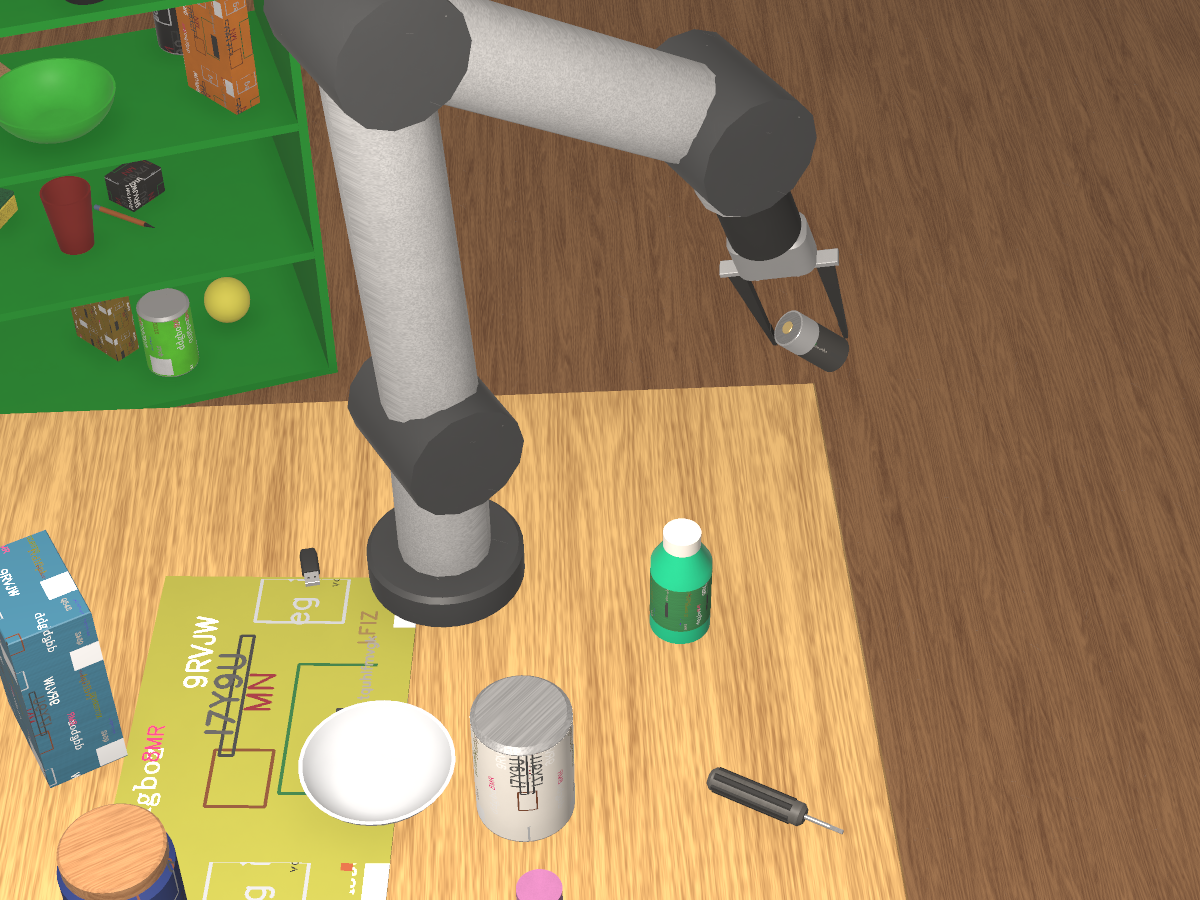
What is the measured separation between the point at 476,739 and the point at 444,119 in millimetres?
2150

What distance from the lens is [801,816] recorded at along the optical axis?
1575 mm

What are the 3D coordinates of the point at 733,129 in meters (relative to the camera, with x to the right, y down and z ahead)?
(0.094, -0.227, 1.509)

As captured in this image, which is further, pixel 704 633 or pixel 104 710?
pixel 704 633

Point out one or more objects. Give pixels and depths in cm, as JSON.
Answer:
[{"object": "battery", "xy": [811, 341], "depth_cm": 182.8}, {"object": "box", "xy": [54, 663], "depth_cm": 153.6}]

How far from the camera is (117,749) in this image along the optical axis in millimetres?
1626

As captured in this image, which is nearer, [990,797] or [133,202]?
[990,797]

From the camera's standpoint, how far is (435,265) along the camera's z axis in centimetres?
150.7

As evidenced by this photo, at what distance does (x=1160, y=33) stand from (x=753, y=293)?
2176 mm

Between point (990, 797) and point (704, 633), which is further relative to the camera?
point (990, 797)

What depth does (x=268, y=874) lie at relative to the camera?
1.557 meters

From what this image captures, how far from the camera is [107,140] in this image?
2743 mm

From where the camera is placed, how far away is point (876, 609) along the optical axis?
272.7cm

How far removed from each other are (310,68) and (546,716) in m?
0.484

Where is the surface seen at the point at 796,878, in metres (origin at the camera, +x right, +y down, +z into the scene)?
(0.143, 0.312, 1.553)

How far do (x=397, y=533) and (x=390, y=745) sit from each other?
187 mm

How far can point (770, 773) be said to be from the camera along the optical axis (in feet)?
5.325

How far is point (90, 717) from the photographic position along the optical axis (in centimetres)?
159.0
